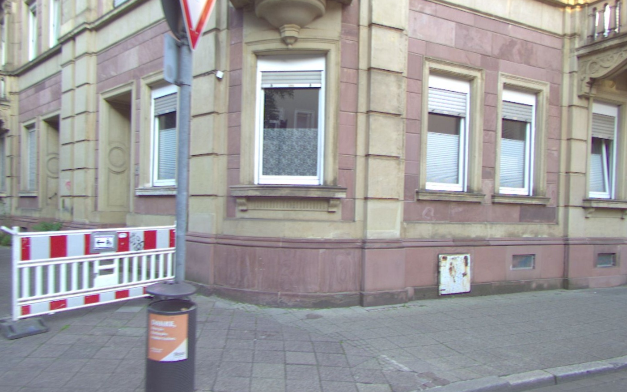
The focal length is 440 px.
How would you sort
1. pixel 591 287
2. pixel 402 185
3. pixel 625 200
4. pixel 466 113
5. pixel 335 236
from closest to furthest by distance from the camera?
pixel 335 236 < pixel 402 185 < pixel 466 113 < pixel 591 287 < pixel 625 200

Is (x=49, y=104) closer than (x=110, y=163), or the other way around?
(x=110, y=163)

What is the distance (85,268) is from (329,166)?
533cm

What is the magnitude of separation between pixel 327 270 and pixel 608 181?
273 inches

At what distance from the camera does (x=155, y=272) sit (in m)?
7.57

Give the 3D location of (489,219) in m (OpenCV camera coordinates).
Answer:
(2.96, 0.38, 7.87)

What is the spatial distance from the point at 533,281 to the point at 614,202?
244cm

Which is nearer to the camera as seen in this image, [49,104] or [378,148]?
[378,148]

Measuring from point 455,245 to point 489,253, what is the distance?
76 cm

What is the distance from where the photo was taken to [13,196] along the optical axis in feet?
42.1

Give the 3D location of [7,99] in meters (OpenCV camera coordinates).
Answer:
(-9.31, -2.85, 12.81)

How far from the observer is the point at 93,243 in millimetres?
5189

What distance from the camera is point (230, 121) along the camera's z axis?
21.8ft

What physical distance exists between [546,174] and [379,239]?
4.02 m

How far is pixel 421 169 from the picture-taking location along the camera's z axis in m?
7.19

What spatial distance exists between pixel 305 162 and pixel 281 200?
0.73 m

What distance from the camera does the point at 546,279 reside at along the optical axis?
8.34 meters

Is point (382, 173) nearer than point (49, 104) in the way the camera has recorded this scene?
Yes

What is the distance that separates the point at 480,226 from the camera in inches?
304

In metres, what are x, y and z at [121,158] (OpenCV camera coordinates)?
(-4.29, -0.82, 9.60)

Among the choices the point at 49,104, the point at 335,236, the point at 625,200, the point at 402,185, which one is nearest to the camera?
the point at 335,236

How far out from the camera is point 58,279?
23.4 feet

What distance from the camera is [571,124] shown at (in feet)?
29.0
